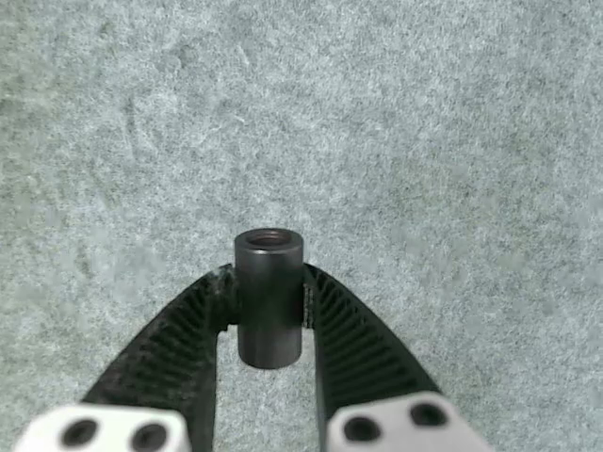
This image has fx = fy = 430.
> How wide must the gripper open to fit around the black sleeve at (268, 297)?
1.8 centimetres
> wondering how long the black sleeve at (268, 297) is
4.4 centimetres
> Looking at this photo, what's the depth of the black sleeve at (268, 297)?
12.4 centimetres
